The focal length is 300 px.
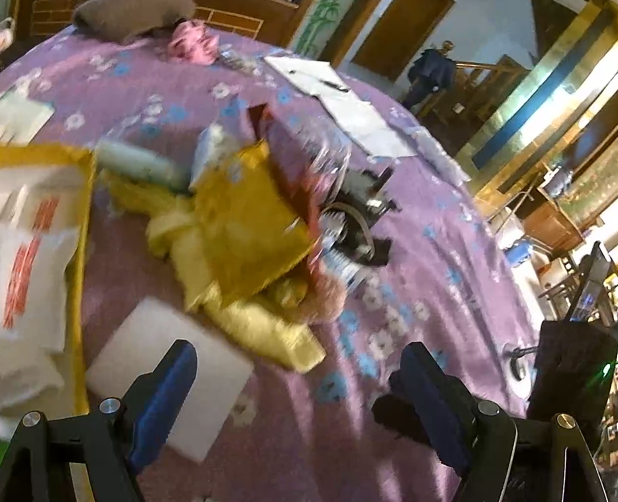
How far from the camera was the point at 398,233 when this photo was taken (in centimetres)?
35.1

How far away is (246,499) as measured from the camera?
0.413 ft

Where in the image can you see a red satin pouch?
(297, 164)

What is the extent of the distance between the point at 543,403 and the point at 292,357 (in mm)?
179

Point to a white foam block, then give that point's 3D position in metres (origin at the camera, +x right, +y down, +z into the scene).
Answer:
(215, 382), at (-0.052, 0.073, 0.153)

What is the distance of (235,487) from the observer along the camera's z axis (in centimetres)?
12.9

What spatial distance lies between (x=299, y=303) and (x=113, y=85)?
34.5cm

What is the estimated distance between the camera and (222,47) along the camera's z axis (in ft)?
1.476

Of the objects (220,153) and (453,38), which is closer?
(220,153)

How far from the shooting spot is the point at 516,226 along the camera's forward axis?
2.145m

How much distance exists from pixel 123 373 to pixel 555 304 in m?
3.948

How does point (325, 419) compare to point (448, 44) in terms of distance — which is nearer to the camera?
point (325, 419)

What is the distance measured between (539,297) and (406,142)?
3.203 m

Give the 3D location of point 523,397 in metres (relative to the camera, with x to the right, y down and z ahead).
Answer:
(0.291, 0.189, 0.296)

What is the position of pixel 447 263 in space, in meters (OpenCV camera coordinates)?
(0.181, 0.015, 0.369)

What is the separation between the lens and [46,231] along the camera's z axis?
14.3cm

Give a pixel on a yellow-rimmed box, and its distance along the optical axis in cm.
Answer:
(80,252), 12.4 cm

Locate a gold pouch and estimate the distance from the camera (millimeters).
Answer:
(243, 222), 157 millimeters

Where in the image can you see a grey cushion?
(134, 11)

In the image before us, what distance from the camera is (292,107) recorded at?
421 millimetres

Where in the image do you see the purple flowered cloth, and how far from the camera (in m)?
[302,488], 0.142 m

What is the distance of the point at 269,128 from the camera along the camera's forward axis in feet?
0.664

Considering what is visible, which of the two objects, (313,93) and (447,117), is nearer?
(313,93)
